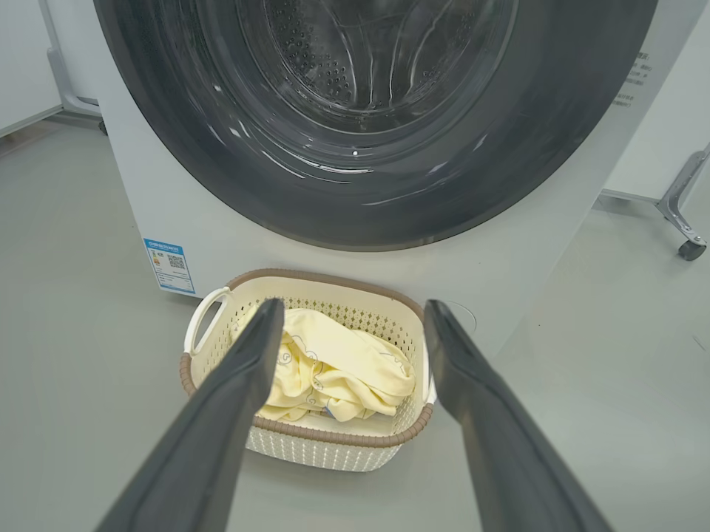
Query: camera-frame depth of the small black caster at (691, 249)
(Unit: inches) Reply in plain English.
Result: Estimated at 36.8 in.
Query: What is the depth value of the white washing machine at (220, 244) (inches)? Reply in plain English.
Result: Roughly 20.7 in from the viewpoint.
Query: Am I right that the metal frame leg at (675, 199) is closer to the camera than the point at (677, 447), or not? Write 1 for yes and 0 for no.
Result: 0
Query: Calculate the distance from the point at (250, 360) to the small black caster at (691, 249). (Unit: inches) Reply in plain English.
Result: It's about 49.1 in.
